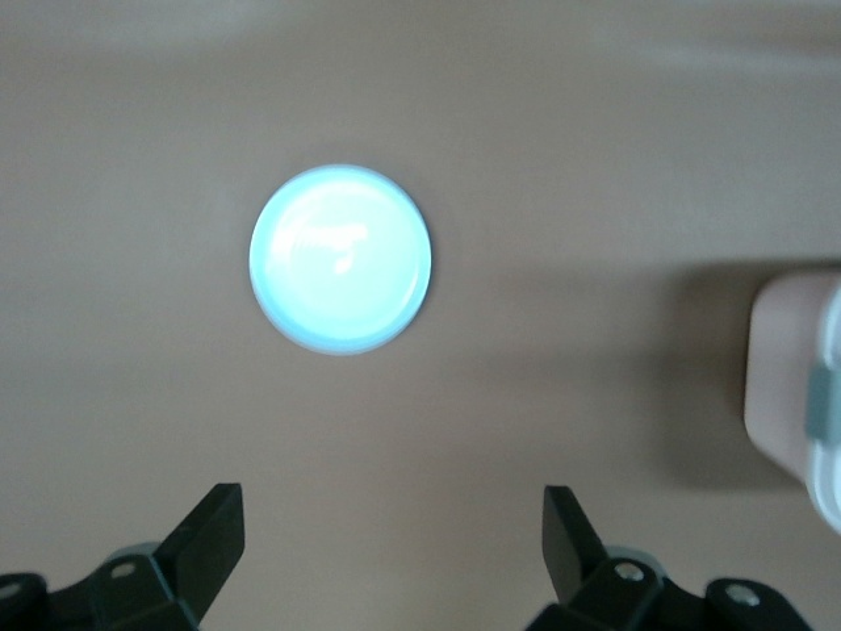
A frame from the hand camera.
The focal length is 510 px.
the light blue plate, width
[mm]

roughly 186 mm

How much distance separates the camera from the light blue plate in mm?

roughly 527 mm

